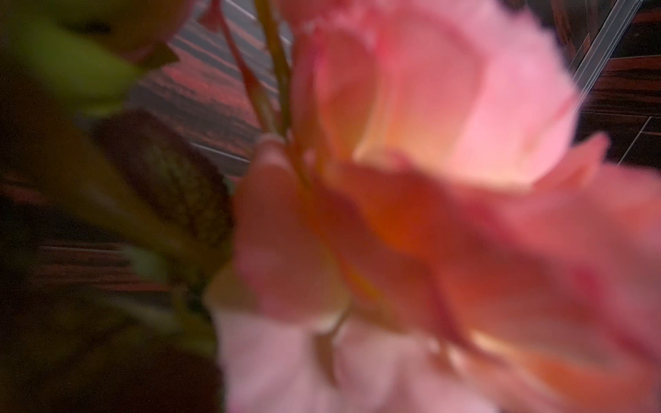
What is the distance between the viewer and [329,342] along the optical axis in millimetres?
50

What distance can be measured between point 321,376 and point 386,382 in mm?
15

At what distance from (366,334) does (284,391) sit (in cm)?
2.3

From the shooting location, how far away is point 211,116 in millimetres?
207

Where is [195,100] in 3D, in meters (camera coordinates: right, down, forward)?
(-0.122, -0.087, 0.197)

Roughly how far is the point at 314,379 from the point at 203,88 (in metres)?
0.224

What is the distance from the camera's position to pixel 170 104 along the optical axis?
7.45 inches

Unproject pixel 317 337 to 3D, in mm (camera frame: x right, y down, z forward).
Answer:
(-4, 26, 49)

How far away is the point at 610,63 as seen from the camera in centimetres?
52.3

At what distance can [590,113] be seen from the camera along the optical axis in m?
0.540

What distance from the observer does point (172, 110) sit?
0.192 m

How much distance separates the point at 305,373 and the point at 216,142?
0.707 ft

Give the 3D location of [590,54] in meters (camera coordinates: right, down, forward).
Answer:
(0.562, -0.323, 0.513)

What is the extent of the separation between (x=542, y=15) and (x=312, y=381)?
57.9 centimetres

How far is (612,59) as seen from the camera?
1.708 ft

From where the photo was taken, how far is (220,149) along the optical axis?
8.66 inches

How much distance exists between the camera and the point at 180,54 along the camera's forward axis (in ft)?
0.595
